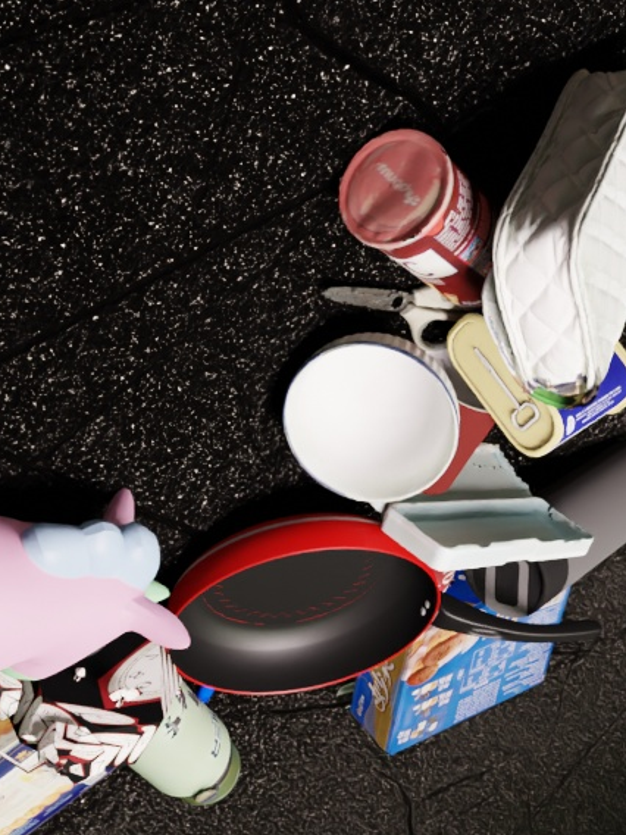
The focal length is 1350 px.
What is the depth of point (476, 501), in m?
1.020
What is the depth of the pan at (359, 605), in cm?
105.3
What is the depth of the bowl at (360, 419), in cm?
90.9
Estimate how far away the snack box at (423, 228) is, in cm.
81.6
